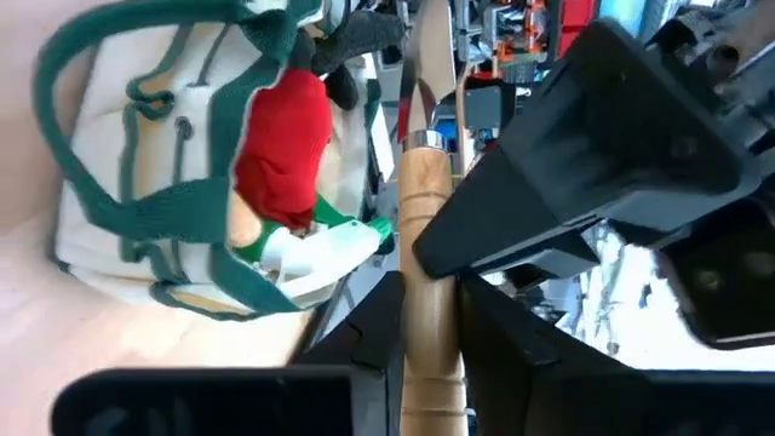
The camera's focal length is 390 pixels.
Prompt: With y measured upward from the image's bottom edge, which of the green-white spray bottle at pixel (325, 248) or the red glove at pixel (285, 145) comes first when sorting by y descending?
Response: the red glove

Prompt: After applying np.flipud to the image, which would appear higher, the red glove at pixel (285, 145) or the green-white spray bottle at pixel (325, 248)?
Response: the green-white spray bottle

